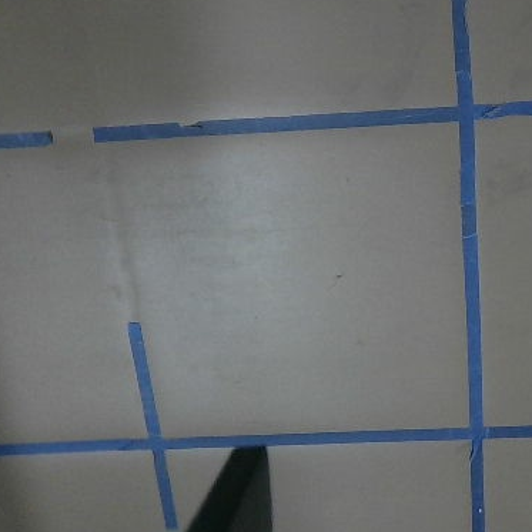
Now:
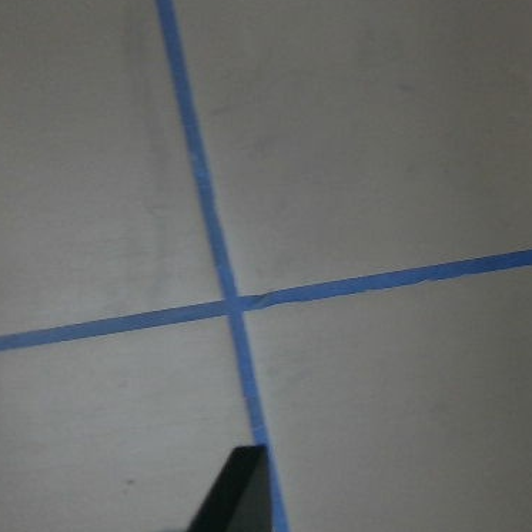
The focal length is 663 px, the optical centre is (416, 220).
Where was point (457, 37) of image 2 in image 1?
out of view
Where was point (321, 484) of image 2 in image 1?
out of view
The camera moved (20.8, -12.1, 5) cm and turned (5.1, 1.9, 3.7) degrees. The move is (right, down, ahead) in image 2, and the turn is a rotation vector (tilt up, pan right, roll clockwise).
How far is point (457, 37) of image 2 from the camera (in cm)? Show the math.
Match in image 1: out of view, so can't triangulate
Estimated depth ≈ 35.6 cm
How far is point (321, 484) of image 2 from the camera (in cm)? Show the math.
Match in image 1: out of view, so can't triangulate
Estimated depth ≈ 40.6 cm
